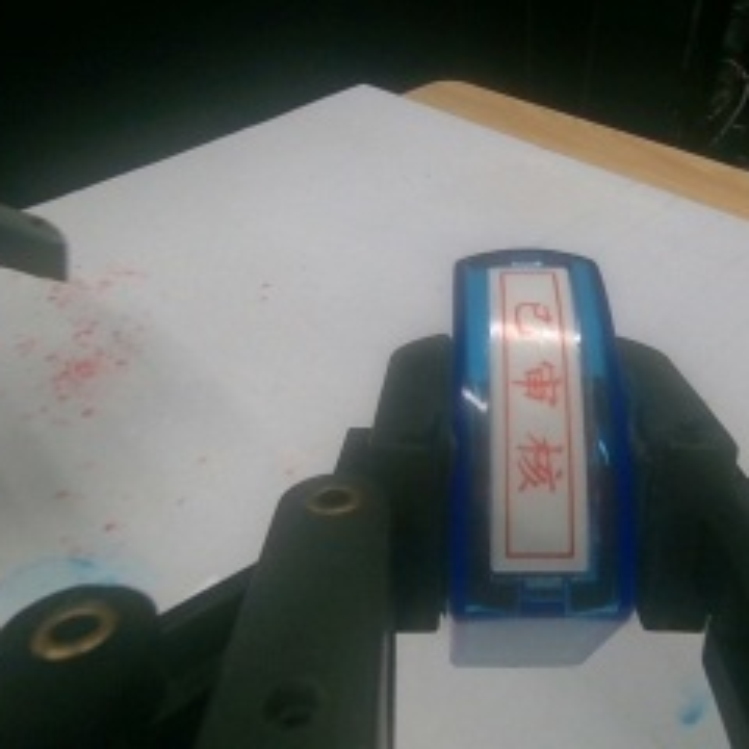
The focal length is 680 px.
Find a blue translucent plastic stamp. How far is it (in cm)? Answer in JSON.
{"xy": [544, 469], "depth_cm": 8.4}
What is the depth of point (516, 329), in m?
0.092
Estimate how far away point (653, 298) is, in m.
0.346
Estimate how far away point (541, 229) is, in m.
0.397
